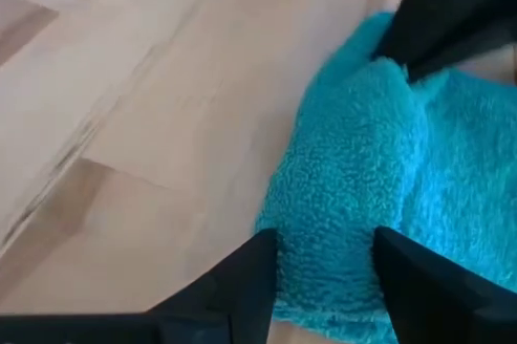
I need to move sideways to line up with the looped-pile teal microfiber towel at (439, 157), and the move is 5 cm right.
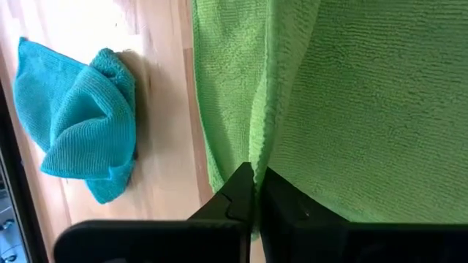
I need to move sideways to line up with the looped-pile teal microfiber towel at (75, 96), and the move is 16 cm left.
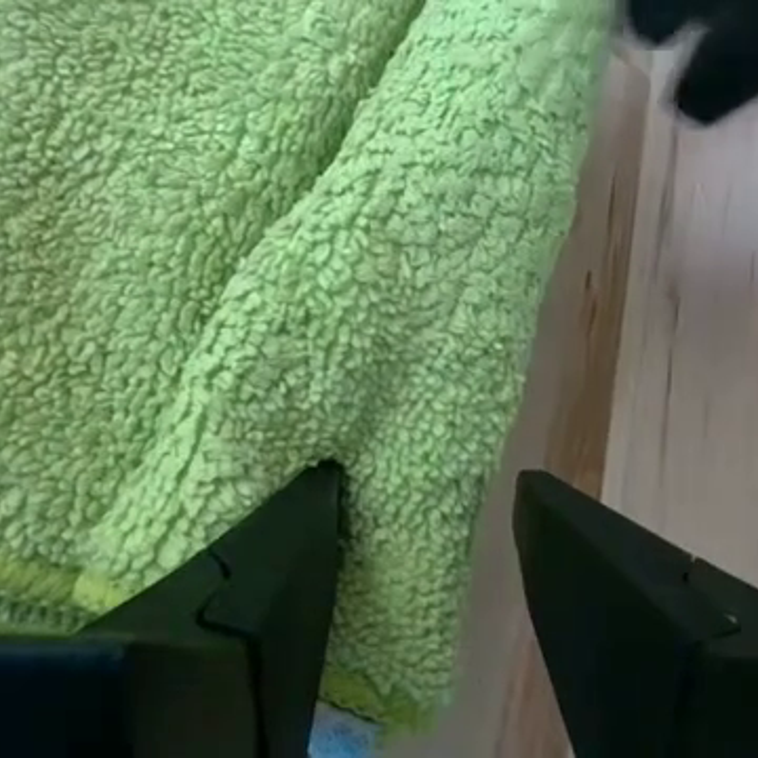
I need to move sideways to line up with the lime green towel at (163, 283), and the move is 4 cm left.
